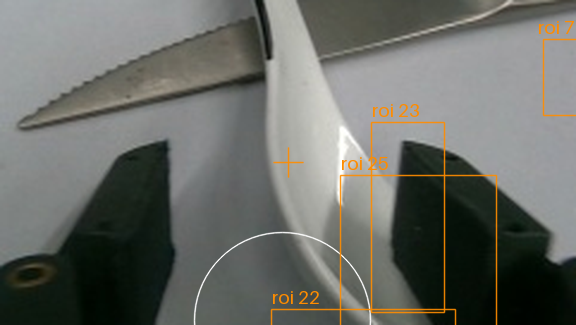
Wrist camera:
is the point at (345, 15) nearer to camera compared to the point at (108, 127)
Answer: No.
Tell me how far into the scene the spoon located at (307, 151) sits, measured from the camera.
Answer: 4.1 in from the camera.
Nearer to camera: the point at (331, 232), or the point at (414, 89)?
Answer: The point at (331, 232) is closer.
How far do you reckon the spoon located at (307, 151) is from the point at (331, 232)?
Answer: Around 0.7 in.
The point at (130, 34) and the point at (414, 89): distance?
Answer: Approximately 2.9 in.
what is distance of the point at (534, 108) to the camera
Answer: I'd estimate 5.5 in.
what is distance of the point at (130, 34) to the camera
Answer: It's about 5.0 in away.
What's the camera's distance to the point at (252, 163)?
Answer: About 4.7 in.
